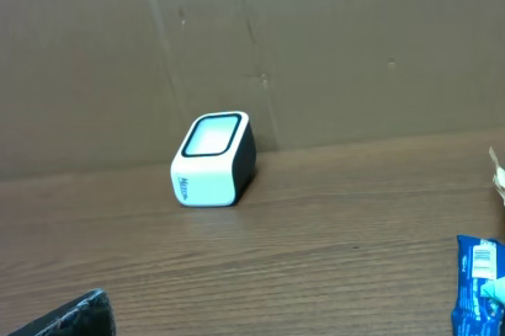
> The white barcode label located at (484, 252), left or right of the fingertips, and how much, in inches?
5.6 to the right
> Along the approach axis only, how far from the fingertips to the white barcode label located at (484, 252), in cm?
19.0
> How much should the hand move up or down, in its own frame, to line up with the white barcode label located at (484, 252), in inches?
4.9 down
